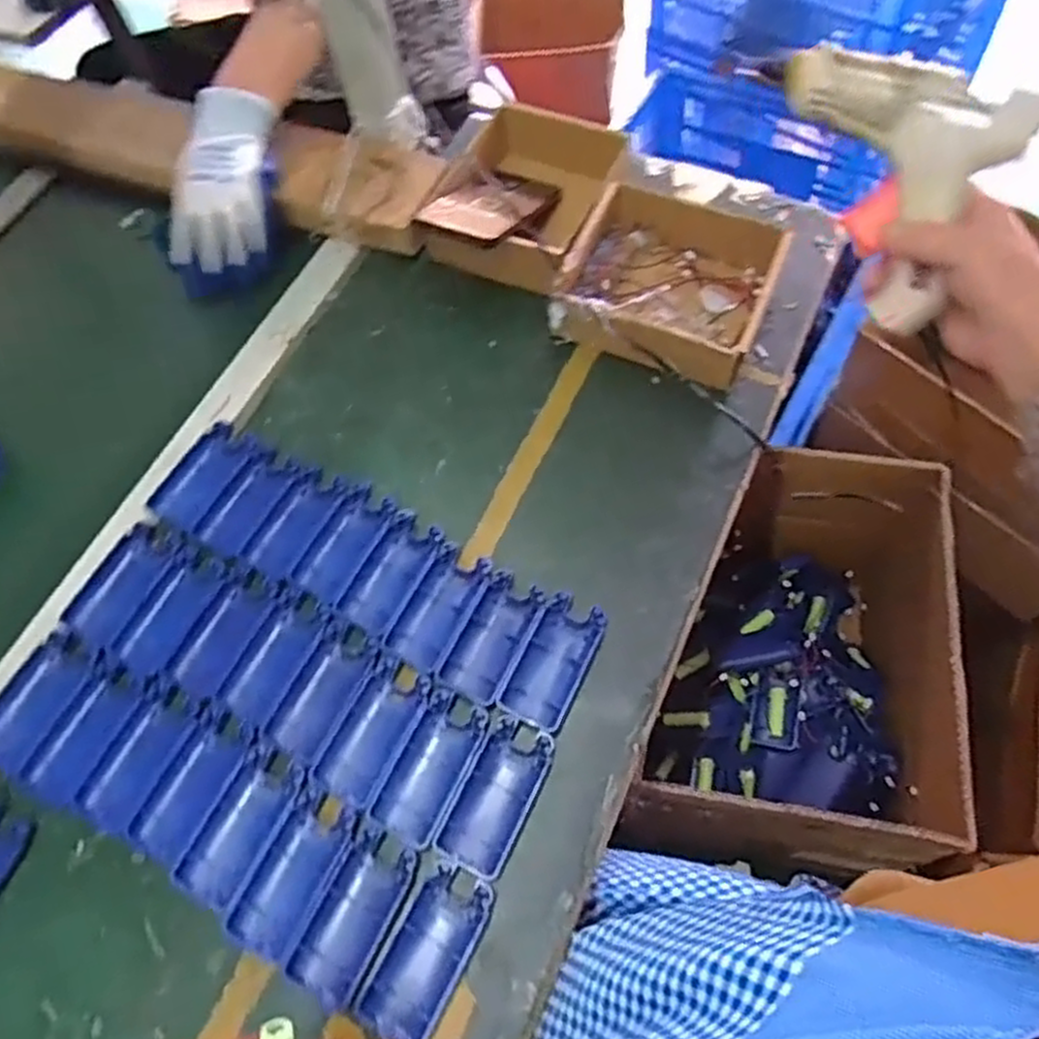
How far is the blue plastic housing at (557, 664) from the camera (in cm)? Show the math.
Edges: (596, 607), (534, 726)
Actual size ≈ 9.3 cm
Size in the image = √((596 − 534)² + (726 − 607)²) = 134 px
Focal length ≈ 770 px
Depth = focal length × actual size / size in the image = 770 × 9.3 / 134 = 53.4 cm
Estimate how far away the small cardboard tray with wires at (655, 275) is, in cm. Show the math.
Edges: (573, 248), (766, 313)
Actual size ≈ 17.3 cm
Size in the image = √((766 − 573)² + (313 − 248)²) = 204 px
Depth = focal length × actual size / size in the image = 770 × 17.3 / 204 = 65.3 cm
